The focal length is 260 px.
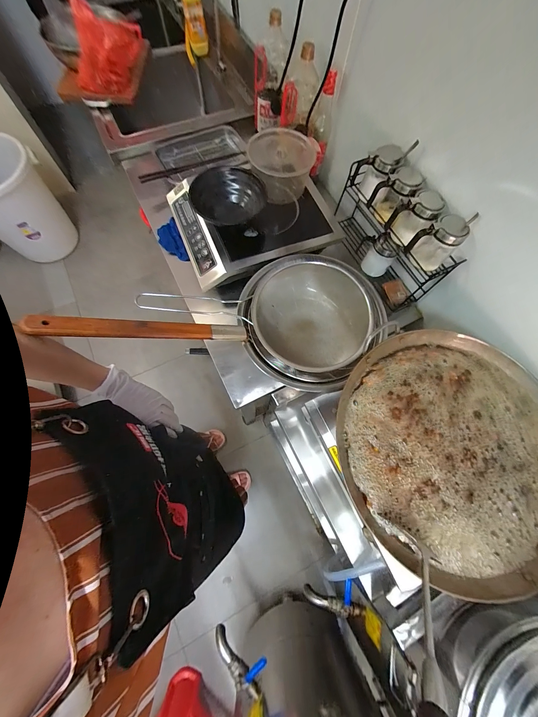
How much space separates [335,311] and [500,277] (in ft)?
1.296

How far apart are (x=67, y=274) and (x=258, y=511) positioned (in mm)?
1797

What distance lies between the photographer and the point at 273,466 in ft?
4.251

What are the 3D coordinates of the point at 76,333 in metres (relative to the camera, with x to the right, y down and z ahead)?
(-0.311, -0.041, 0.418)

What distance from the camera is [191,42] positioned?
1.191 metres

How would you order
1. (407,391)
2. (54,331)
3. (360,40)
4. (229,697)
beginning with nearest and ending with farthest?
(54,331), (407,391), (360,40), (229,697)

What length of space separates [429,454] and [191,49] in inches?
74.70

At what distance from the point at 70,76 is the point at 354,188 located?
119.4 cm

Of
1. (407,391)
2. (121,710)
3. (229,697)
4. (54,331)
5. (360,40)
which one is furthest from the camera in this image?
(229,697)

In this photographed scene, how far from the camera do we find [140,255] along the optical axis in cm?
164.4

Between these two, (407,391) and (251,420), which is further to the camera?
(251,420)

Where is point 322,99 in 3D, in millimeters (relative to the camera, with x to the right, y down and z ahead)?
(152, -737, 736)

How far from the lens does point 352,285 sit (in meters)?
0.675

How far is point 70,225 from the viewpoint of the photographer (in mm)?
1715

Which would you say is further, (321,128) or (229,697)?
(229,697)

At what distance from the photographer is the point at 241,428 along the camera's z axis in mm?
1374

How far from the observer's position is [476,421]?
0.524 meters

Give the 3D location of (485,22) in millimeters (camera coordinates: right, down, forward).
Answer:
(453, -703, 541)

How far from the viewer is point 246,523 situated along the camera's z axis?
3.954 feet

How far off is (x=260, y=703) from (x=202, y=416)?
39.02 inches

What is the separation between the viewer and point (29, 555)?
0.177 m

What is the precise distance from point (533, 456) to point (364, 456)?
335 millimetres

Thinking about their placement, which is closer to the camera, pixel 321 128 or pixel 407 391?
pixel 407 391
